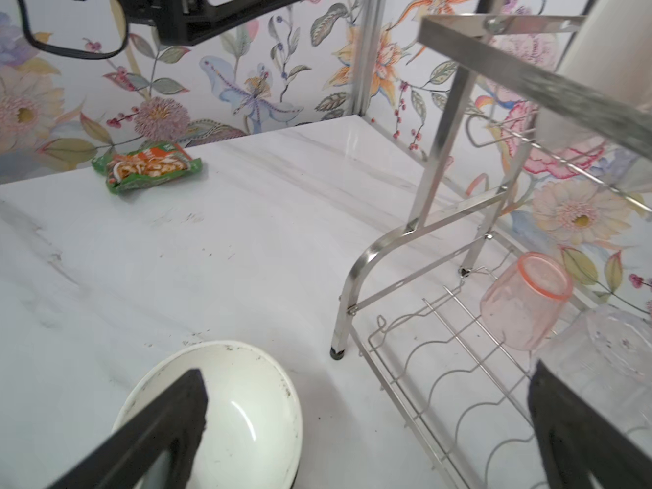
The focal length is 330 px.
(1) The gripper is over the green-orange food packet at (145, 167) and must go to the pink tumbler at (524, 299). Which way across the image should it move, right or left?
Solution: right
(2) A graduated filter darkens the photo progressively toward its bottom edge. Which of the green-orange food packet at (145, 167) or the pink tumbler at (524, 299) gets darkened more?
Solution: the pink tumbler
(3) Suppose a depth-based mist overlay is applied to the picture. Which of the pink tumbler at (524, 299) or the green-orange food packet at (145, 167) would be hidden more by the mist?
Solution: the green-orange food packet
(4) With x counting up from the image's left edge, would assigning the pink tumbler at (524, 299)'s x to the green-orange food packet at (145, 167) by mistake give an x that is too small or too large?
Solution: too large
